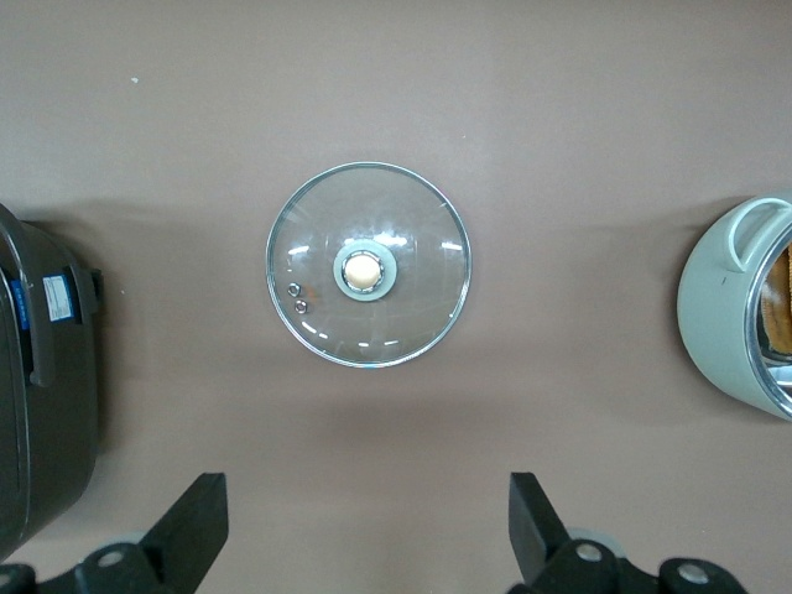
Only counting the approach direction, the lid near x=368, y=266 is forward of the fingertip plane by 34.9 centimeters.
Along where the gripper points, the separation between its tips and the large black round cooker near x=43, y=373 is 29.0 centimeters.
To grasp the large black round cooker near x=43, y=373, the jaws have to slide left.
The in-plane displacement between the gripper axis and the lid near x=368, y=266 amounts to 2.4 centimeters to the left and 6.9 centimeters up.
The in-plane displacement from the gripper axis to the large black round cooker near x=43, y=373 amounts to 33.2 centimeters to the left and 3.1 centimeters down.
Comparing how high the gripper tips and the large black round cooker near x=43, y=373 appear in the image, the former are lower.
